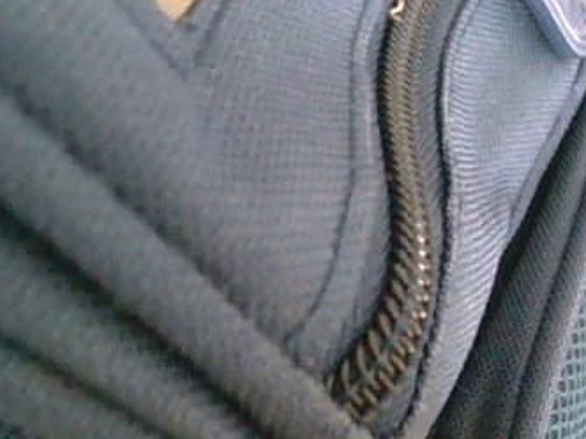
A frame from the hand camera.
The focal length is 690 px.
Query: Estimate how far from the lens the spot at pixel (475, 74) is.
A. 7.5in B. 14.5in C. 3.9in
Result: C. 3.9in
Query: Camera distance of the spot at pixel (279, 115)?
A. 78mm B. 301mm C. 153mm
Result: A. 78mm
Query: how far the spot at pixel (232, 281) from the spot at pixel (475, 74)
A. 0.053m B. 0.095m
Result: A. 0.053m
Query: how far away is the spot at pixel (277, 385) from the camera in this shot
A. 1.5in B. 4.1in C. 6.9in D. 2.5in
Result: D. 2.5in
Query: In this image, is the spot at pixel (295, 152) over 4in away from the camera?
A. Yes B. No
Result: B. No
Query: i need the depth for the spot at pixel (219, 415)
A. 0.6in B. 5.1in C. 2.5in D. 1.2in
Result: C. 2.5in
